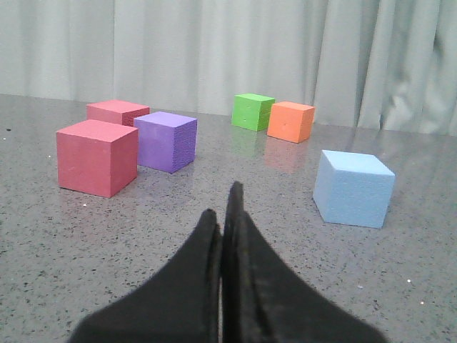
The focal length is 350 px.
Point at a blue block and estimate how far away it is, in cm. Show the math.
Pixel: (354, 184)
Endpoints: (315, 184), (391, 193)
Size in pixels = √((391 - 315)² + (193 - 184)²) = 77 px
Physical size ≈ 7.9 cm
Distance from the camera = focal length × physical size / size in pixels = 350 × 7.9 / 77 = 35.9 cm
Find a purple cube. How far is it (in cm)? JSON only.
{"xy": [167, 135], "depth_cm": 42.1}
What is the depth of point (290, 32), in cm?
72.8
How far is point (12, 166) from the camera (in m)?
0.41
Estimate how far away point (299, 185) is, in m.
0.44
